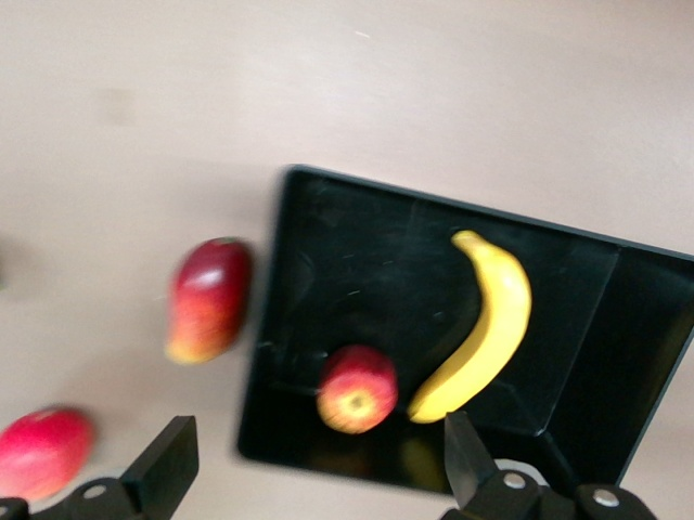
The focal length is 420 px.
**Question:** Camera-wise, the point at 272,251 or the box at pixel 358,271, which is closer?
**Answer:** The point at 272,251.

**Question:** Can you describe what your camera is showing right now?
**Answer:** A black tray holding a banana and a red and yellow fruit sits on a pale surface, with two more reddish fruits outside it and my dark gripper fingers at the bottom edge.

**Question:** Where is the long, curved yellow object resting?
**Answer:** In the black tray

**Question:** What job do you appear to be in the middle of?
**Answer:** Sorting fruit into or out of a container

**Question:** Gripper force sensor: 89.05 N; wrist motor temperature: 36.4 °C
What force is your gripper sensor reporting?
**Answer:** 89.05 N

